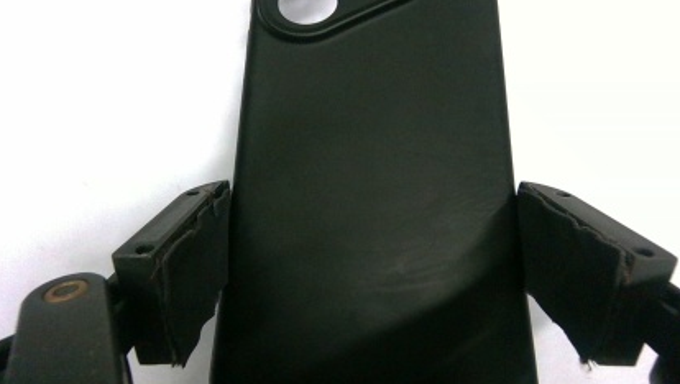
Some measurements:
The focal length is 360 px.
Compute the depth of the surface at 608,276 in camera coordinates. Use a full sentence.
Looking through the camera, the surface at 608,276 is about 6.7 cm away.
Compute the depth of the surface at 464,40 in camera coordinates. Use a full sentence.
Looking through the camera, the surface at 464,40 is about 11.9 cm away.
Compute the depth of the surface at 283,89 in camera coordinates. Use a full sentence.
Looking through the camera, the surface at 283,89 is about 12.0 cm away.
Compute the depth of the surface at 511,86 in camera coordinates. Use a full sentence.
Looking through the camera, the surface at 511,86 is about 14.8 cm away.
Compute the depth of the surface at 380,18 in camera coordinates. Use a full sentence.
Looking through the camera, the surface at 380,18 is about 12.7 cm away.
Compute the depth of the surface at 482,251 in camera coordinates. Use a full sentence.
Looking through the camera, the surface at 482,251 is about 9.6 cm away.
